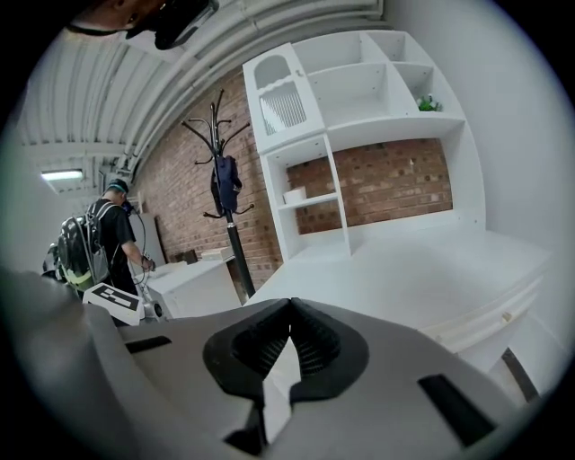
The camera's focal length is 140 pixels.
Q1. Find the depth of the black coat stand at 225,207. (in cm)
A1. 64.9 cm

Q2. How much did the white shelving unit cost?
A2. Can't tell from the photo.

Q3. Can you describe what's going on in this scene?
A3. A wide-angle view from a gripper shows a room with a brick wall, a white desk with mostly empty shelves above it, and a dark coat rack with something dark hanging on it. On the left, a person in dark clothes wearing a backpack stands near a white cabinet. The gripper's grey body and black jaws fill the bottom of the picture.

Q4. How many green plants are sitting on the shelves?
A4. There is one small green plant on the shelves.

